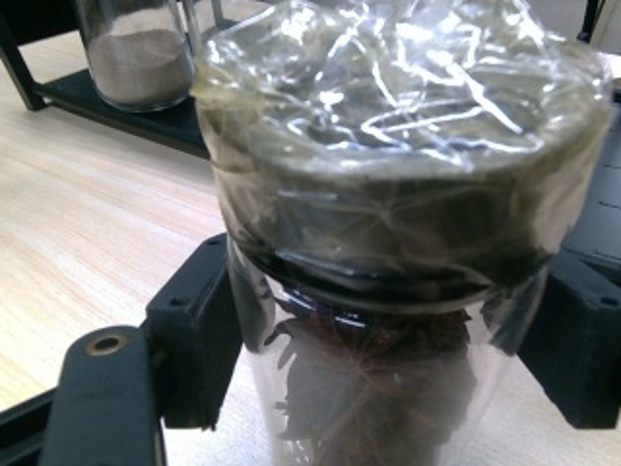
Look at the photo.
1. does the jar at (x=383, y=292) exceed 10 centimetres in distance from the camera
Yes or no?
no
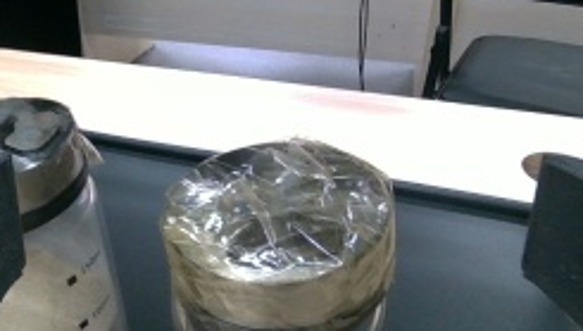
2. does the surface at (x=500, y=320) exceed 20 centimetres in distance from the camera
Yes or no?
yes
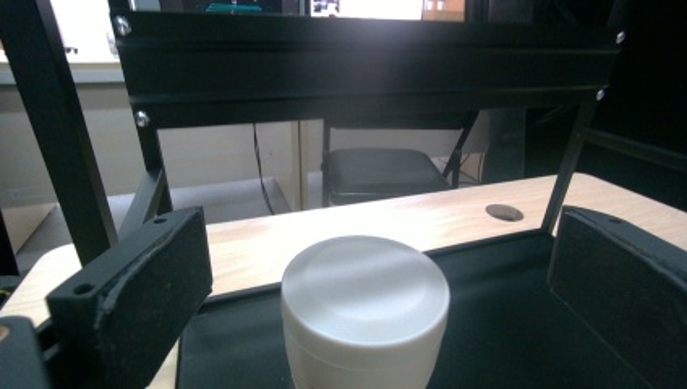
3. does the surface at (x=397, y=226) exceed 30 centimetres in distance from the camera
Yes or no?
yes
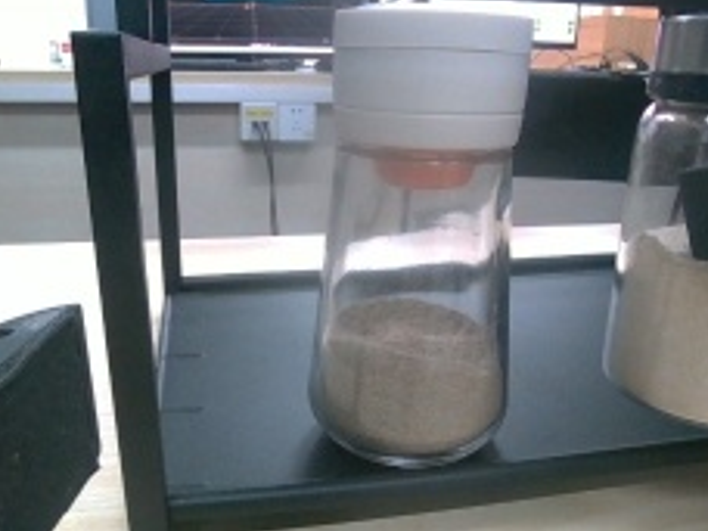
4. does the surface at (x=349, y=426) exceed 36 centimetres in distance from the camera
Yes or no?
no
